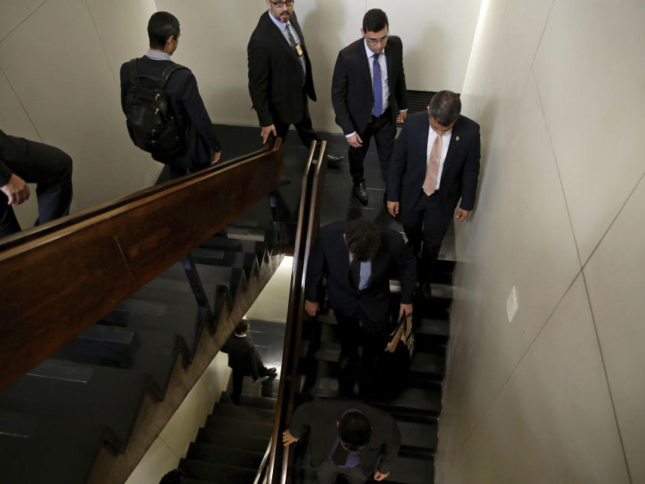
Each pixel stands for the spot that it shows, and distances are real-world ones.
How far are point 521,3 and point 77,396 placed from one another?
3.61 m

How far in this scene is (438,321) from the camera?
4042mm

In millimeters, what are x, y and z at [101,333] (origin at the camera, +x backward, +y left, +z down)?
(-2514, 1364, 563)

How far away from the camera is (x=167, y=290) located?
3.11 metres

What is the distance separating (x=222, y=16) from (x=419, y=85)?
8.33 feet

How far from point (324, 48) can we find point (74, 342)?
13.6 ft

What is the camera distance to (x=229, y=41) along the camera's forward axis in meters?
5.02

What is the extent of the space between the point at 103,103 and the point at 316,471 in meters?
3.98

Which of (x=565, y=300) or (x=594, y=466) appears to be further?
(x=565, y=300)

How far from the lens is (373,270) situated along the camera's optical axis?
119 inches

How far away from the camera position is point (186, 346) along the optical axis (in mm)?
2490

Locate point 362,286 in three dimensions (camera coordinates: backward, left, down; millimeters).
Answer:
(-3128, -313, 350)

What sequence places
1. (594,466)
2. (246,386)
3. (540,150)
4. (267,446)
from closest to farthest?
(594,466) → (540,150) → (267,446) → (246,386)

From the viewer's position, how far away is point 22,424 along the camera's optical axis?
1.91 metres

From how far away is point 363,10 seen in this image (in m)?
4.58

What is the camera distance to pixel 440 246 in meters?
3.79

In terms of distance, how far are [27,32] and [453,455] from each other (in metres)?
4.59

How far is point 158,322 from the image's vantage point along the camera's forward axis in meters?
2.70

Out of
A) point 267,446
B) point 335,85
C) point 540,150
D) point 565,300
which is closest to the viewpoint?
point 565,300

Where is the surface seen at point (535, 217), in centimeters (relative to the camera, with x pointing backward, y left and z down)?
(-197, -106, -12)

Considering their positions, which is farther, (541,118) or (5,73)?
(5,73)

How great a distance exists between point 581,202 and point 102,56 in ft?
14.1

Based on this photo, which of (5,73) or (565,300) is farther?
(5,73)
